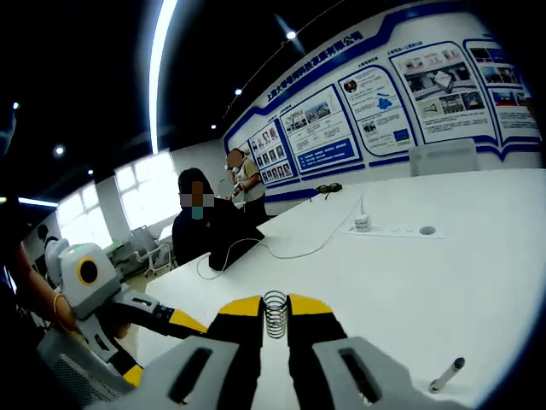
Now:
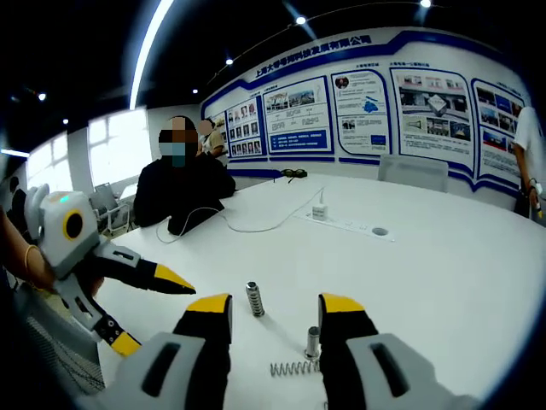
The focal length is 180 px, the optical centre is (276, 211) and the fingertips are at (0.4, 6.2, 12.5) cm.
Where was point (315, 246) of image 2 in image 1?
[364, 261]
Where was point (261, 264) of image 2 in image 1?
[313, 288]
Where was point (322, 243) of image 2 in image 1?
[372, 257]
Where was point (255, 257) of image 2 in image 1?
[304, 284]
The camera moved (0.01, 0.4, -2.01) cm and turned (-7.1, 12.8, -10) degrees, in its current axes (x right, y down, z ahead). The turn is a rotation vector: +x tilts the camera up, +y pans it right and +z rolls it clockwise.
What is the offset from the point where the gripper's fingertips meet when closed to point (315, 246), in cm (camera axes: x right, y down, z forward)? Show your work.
Match in image 1: (364, 261)
Lens distortion: too large to triangulate
Depth by eye: about 36.5 cm
Right of the camera: about 8.2 cm
Down from the camera: about 7.3 cm
From the fingertips = (right, down, depth) - fingertips = (8.2, 7.3, 36.5) - (0.4, 6.2, 12.5) = (7.8, 1.1, 24.0) cm
Between the fingers? no
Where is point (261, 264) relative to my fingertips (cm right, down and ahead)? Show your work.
Match in image 1: (313, 288)
Lens distortion: small
With the camera's turn undone = (313, 288) rotated by (7.1, -12.8, 10) degrees = (261, 264)
Parallax in x = 261 - 261 = 0 px, too small to triangulate
Depth by eye: about 32.8 cm
Right of the camera: about -2.8 cm
Down from the camera: about 10.0 cm
From the fingertips = (right, down, depth) - fingertips = (-2.8, 10.0, 32.8) - (0.4, 6.2, 12.5) = (-3.2, 3.8, 20.3) cm
Between the fingers? no
